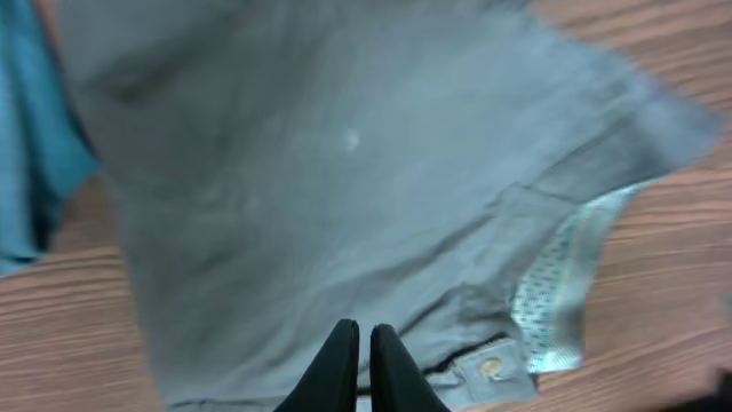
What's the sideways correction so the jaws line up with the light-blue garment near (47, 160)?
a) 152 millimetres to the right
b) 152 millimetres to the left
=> b
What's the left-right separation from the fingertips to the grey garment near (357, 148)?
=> 5 millimetres to the left.
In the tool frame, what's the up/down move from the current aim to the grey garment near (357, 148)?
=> 7 millimetres up.
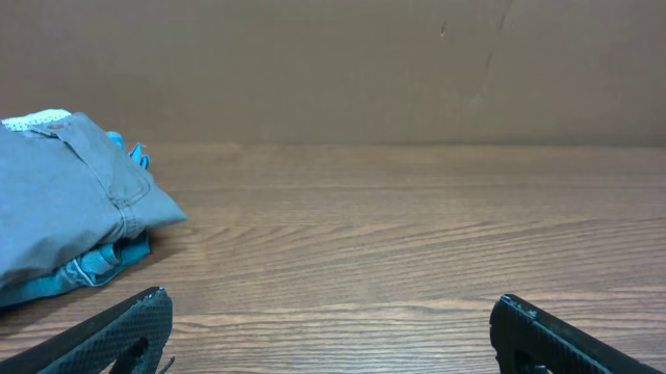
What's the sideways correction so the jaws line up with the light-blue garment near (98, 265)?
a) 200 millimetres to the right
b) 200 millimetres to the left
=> b
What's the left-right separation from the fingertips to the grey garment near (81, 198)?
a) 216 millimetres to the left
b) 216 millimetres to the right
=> a
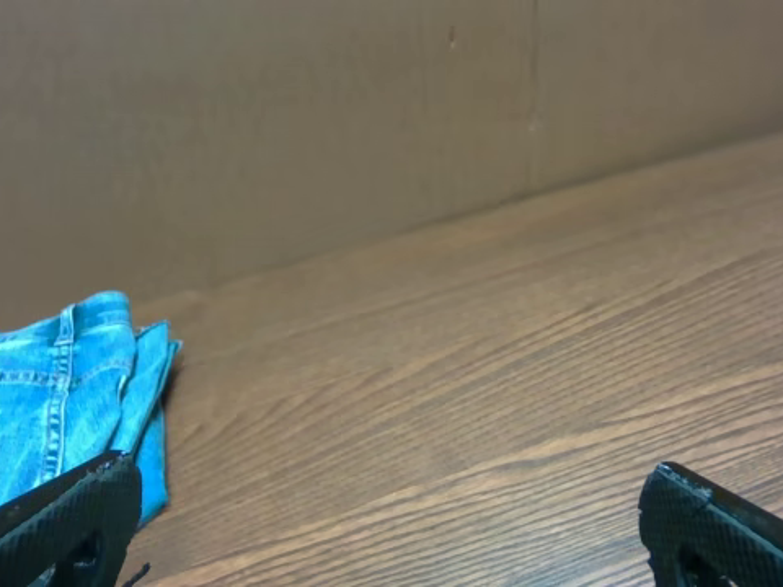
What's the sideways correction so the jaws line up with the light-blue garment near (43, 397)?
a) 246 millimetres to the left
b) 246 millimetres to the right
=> a
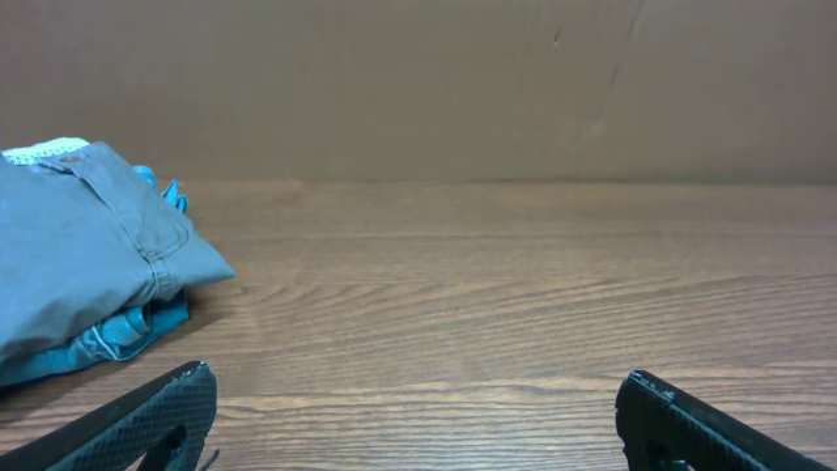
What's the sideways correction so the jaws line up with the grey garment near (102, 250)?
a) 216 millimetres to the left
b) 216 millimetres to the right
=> a
